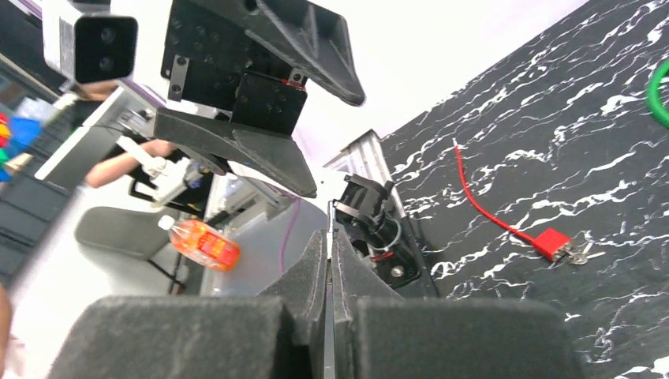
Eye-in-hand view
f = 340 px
Q1. I'd like to know how much farther the spot at (378, 141) is than the spot at (601, 171) from where the camera is. Reply in plain English.
A1. Estimated 0.351 m.

Q2. Please verify whether the lens is less than 0.27 m from the red padlock at (550, 239). Write 1 for yes and 0 for no.
A2. 0

Q3. How far is the red padlock at (550, 239) to the spot at (378, 141)? Reply in plain English.
A3. Roughly 0.452 m.

